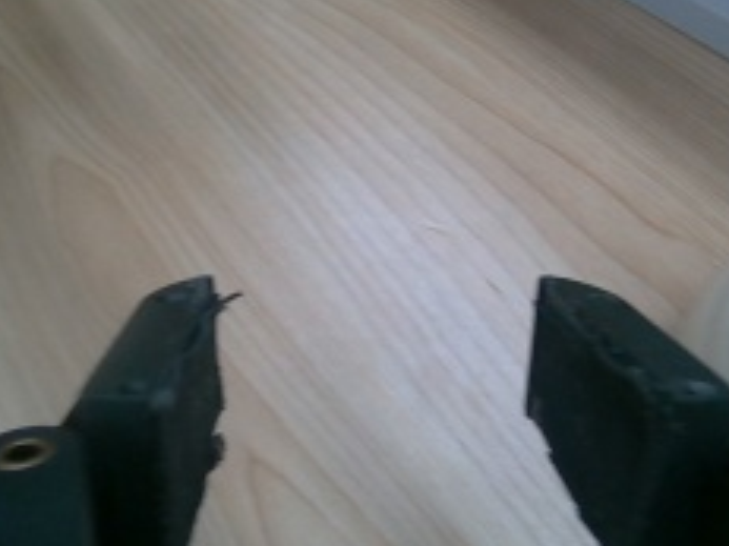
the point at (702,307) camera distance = 0.170 m.
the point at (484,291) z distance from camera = 0.191 m.
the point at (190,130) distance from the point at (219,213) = 0.036 m.
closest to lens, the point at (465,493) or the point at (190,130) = The point at (465,493).
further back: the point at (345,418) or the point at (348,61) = The point at (348,61).
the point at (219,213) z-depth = 0.212 m.
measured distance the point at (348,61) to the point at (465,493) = 0.148 m.
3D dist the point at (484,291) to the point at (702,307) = 0.053 m.
